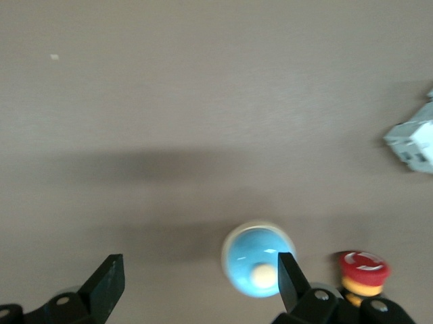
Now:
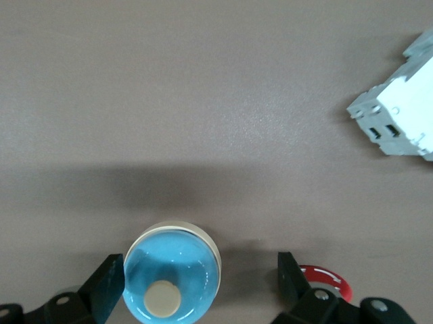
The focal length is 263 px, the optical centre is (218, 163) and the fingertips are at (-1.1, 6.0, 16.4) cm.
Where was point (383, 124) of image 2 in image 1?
[413, 153]
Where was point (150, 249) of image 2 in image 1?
[245, 242]
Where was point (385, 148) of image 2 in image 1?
[412, 167]
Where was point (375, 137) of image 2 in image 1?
[404, 158]
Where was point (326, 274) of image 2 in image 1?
[367, 258]
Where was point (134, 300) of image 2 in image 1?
[242, 273]
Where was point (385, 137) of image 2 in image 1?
[413, 160]
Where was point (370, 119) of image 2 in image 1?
[402, 147]
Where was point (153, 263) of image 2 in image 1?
[251, 251]
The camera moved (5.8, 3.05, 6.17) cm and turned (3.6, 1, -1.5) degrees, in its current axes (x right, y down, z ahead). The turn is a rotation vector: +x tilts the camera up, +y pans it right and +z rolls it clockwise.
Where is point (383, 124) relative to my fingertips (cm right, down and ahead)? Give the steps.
In image 1: (413, 153)
Lens distortion: small
Corrected for the turn = (413, 153) rotated by (-3.6, -1, 1.5) degrees = (406, 175)
Shift in y = 175 - 124 = 51 px
Pixels from centre = 175 - 163 = 12 px
Depth = (focal length * move down - pixels from centre * move ahead) / shift = (263 * 3.05 - 12 * 6.17) / 51 = (802.15 - 74.04) / 51 = 728.11 / 51 = 14.3 cm
Right of the camera = (x - centre x) * depth / focal length = (383 - 218) * 14.3 / 263 = 9.0 cm
Down from the camera = (y - centre y) * depth / focal length = (124 - 163) * 14.3 / 263 = -2.1 cm
Offset = (right, down, depth) - fingertips = (9.0, -2.1, 14.3) - (-1.1, 6.0, 16.4) = (10.1, -8.1, -2.1) cm
Would closing now pinch that exact spot? no
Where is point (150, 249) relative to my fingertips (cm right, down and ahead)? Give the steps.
In image 1: (245, 242)
Lens distortion: small
Corrected for the turn = (245, 242) rotated by (-3.6, -1, 1.5) degrees = (239, 261)
Shift in x = 239 - 150 = 89 px
Pixels from centre = 239 - 218 = 21 px
Depth = (focal length * move right - pixels from centre * move ahead) / shift = (263 * 5.8 - 21 * 6.17) / 89 = (1525.4 - 129.57) / 89 = 1395.83 / 89 = 15.7 cm
Right of the camera = (x - centre x) * depth / focal length = (150 - 218) * 15.7 / 263 = -4.1 cm
Down from the camera = (y - centre y) * depth / focal length = (249 - 163) * 15.7 / 263 = 5.1 cm
Offset = (right, down, depth) - fingertips = (-4.1, 5.1, 15.7) - (-1.1, 6.0, 16.4) = (-3.0, -0.9, -0.7) cm
Would closing now pinch that exact spot? maybe
